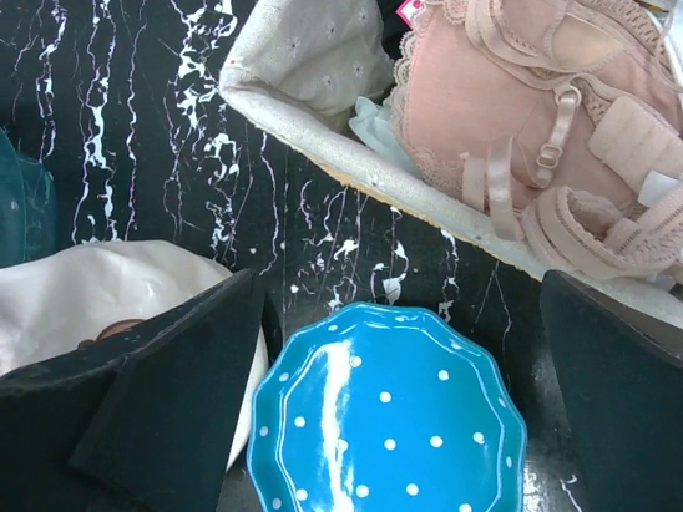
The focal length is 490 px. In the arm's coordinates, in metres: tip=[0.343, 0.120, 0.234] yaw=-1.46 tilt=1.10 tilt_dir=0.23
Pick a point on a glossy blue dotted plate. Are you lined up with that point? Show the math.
Glossy blue dotted plate: pixel (383, 411)
Going straight down, the gripper lands at: (471, 305)
Gap right in the image: about -0.066 m
Gap up in the image: about -0.074 m
Image right, in the arm's axes = (cos(yaw), sin(yaw)) = (cos(-1.46), sin(-1.46)) = (0.111, -0.994)
Image up, in the arm's axes = (-sin(yaw), cos(yaw)) = (0.994, 0.111)
Move = gap right * image right + gap up * image up = -0.066 * (0.111, -0.994) + (-0.074) * (0.994, 0.111) = (-0.081, 0.057) m
New position = tip + move = (0.343, 0.120) + (-0.081, 0.057) = (0.262, 0.177) m
Length of the move = sqrt((-0.081)^2 + 0.057^2) = 0.099 m
Lined up (within 0.02 m)? 0.099 >= 0.02, so no
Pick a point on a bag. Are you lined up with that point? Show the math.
Bag: pixel (297, 70)
Going straight down, the gripper lands at: (471, 305)
Gap right in the image: about -0.070 m
Gap up in the image: about 0.116 m
Image right, in the arm's axes = (cos(yaw), sin(yaw)) = (cos(-1.46), sin(-1.46)) = (0.111, -0.994)
Image up, in the arm's axes = (-sin(yaw), cos(yaw)) = (0.994, 0.111)
Move = gap right * image right + gap up * image up = -0.070 * (0.111, -0.994) + 0.116 * (0.994, 0.111) = (0.108, 0.082) m
New position = tip + move = (0.343, 0.120) + (0.108, 0.082) = (0.451, 0.202) m
Length of the move = sqrt(0.108^2 + 0.082^2) = 0.136 m
Lined up (within 0.02 m)? 0.136 >= 0.02, so no
